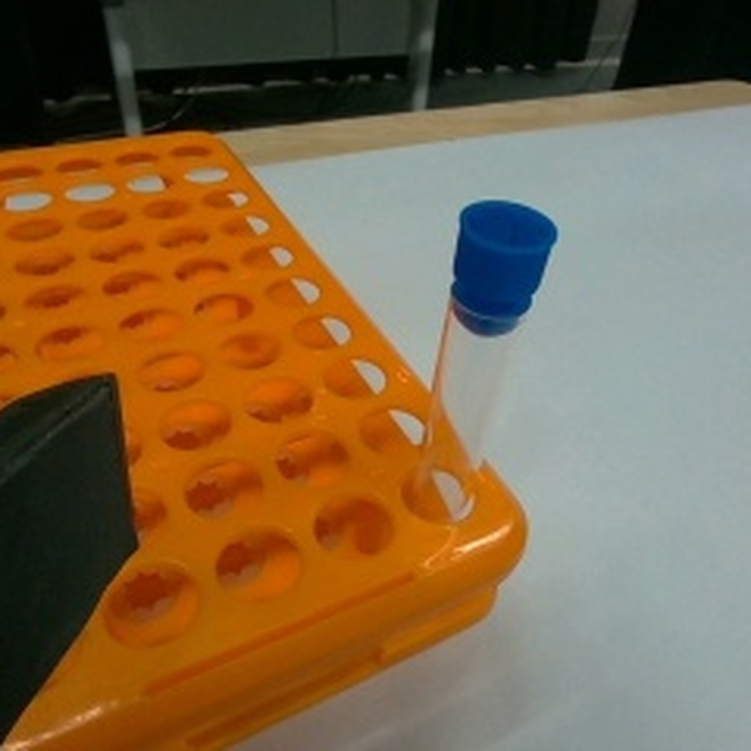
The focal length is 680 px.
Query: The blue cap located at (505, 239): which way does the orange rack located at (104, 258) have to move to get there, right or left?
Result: right
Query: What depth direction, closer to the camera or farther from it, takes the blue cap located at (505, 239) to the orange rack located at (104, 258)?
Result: farther
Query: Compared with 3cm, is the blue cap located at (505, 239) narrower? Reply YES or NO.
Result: YES
